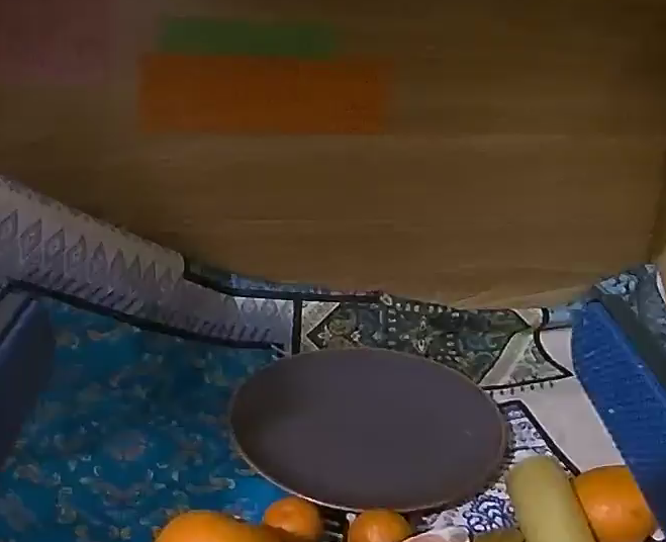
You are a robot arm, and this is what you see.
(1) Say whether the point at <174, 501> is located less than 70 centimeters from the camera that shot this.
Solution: Yes.
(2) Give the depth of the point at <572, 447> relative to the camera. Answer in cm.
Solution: Roughly 44.5 centimeters.
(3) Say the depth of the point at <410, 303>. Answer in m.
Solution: Roughly 0.575 meters.
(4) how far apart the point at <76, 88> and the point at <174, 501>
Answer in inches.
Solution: Roughly 12.9 inches.
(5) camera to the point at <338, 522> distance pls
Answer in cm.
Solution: Roughly 37.3 centimeters.
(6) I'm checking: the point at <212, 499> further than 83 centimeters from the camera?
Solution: No.
